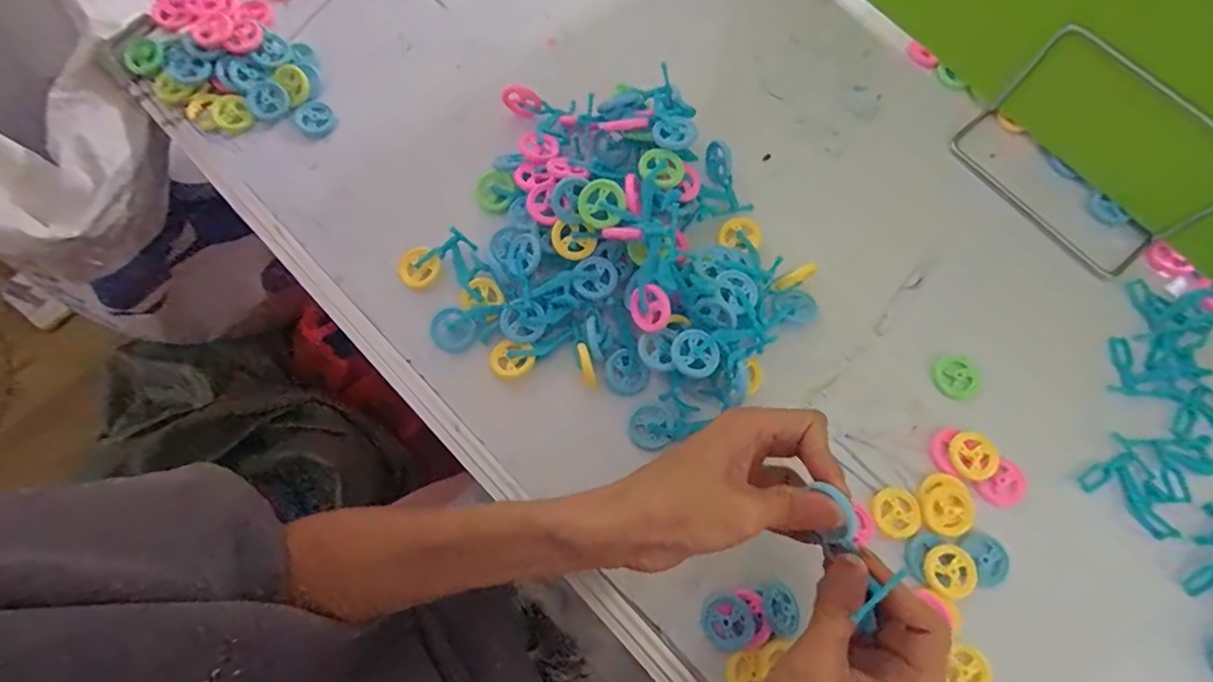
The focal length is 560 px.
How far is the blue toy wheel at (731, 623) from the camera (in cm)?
32.5
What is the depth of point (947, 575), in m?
0.33
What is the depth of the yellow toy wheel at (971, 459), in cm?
34.9
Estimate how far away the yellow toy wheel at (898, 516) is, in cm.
34.4
